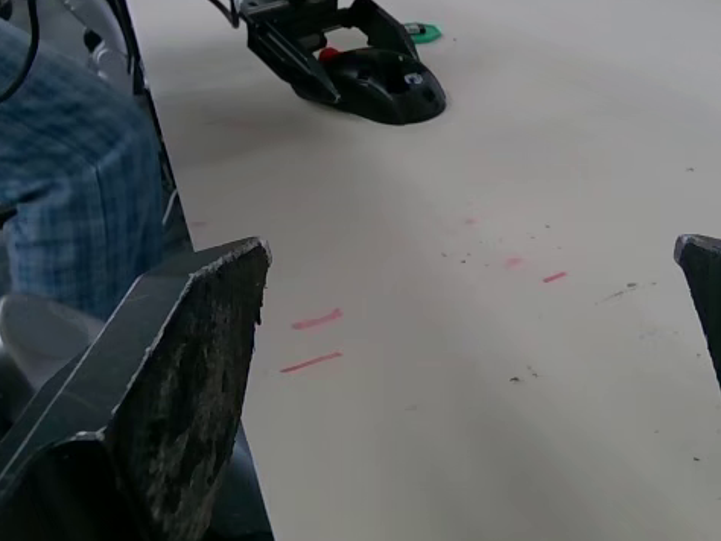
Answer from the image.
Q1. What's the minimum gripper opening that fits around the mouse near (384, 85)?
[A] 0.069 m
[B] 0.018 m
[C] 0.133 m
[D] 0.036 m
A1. [A]

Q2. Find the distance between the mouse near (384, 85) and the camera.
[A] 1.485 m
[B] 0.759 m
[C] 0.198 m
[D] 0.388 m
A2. [D]

